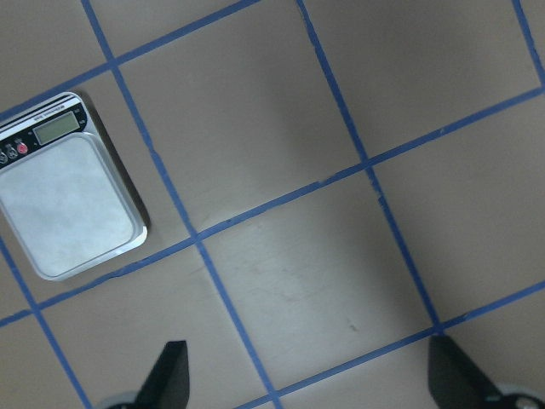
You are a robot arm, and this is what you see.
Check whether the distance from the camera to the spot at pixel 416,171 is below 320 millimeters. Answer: No
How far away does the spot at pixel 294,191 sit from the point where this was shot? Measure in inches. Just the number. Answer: 19.9
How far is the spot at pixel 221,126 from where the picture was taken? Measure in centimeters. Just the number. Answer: 49.9
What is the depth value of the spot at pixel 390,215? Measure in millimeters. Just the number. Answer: 507
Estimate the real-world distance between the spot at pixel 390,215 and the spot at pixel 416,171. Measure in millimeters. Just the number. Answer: 64
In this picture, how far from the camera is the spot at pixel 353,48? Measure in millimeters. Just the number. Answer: 484
